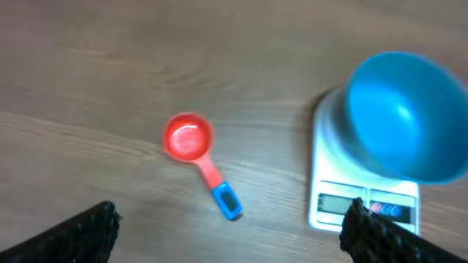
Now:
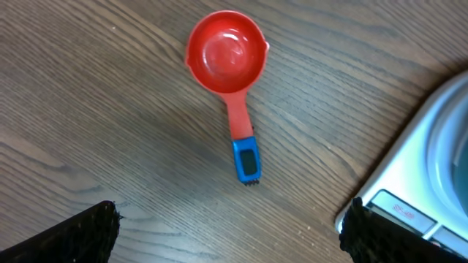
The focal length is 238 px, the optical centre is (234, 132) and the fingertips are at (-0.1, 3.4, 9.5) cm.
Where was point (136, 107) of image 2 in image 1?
[137, 197]
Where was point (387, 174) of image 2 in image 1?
[316, 169]
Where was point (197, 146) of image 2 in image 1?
[188, 207]
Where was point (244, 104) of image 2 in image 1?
[210, 161]
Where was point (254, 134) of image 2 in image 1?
[225, 181]
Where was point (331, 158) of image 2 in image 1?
[282, 178]
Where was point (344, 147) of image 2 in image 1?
[286, 168]
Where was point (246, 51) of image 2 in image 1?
[198, 132]
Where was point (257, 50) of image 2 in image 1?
[205, 128]
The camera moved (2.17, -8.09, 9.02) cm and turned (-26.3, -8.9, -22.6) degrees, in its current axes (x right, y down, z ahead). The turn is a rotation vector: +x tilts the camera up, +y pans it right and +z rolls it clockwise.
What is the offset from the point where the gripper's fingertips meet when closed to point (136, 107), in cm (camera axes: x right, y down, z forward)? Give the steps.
Match in image 1: (137, 197)
Lens distortion: small
Corrected for the turn = (137, 197) rotated by (26.3, 8.9, 22.6) degrees = (181, 54)
Shift in y = 54 - 107 = -53 px
Pixels from centre = 54 - 132 = -78 px
Depth = (focal length * move down - pixels from centre * move ahead) / shift = (238 * (-8.09) - (-78) * 9.02) / (-53) = (-1925.42 - (-703.56)) / (-53) = -1221.86 / (-53) = 23.1 cm
Right of the camera = (x - centre x) * depth / focal length = (136 - 234) * 23.1 / 238 = -9.5 cm
Down from the camera = (y - centre y) * depth / focal length = (107 - 132) * 23.1 / 238 = -2.4 cm
From the fingertips = (right, down, depth) - fingertips = (-9.5, -2.4, 23.1) - (-0.1, 3.4, 9.5) = (-9.4, -5.8, 13.6) cm
Would closing now pinch that exact spot? no
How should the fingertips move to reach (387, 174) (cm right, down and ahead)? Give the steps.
Match in image 1: (316, 169)
Lens distortion: small
Corrected for the turn = (316, 169) rotated by (26.3, 8.9, 22.6) degrees = (360, 98)
Shift in y = 98 - 174 = -76 px
Pixels from centre = 98 - 132 = -34 px
Depth = (focal length * move down - pixels from centre * move ahead) / shift = (238 * (-8.09) - (-34) * 9.02) / (-76) = (-1925.42 - (-306.68)) / (-76) = -1618.74 / (-76) = 21.3 cm
Right of the camera = (x - centre x) * depth / focal length = (387 - 234) * 21.3 / 238 = 13.7 cm
Down from the camera = (y - centre y) * depth / focal length = (174 - 132) * 21.3 / 238 = 3.8 cm
From the fingertips = (right, down, depth) - fingertips = (13.7, 3.8, 21.3) - (-0.1, 3.4, 9.5) = (13.8, 0.4, 11.8) cm
Would closing now pinch that exact spot? no
